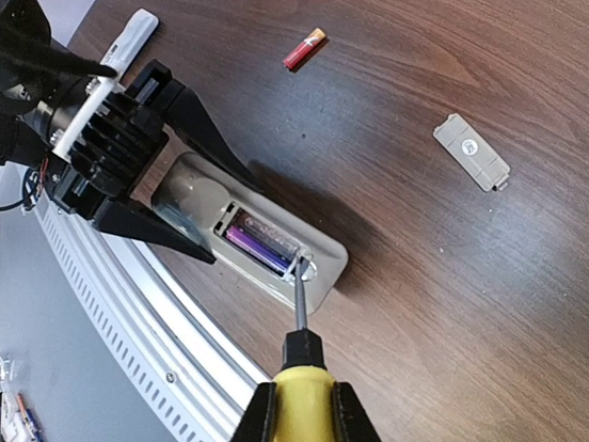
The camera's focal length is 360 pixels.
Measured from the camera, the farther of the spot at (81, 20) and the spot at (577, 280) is the spot at (81, 20).
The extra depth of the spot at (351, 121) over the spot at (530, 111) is 5.7 centimeters.
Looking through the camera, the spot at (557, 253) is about 19.1 centimeters away.
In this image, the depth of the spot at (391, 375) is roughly 22.9 centimeters.
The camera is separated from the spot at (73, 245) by 39.7 centimeters.
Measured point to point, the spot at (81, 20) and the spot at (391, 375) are 69.7 centimeters apart.
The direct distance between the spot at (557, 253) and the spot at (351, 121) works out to 17.6 centimeters.
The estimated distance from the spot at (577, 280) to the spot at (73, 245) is 50.8 centimeters.
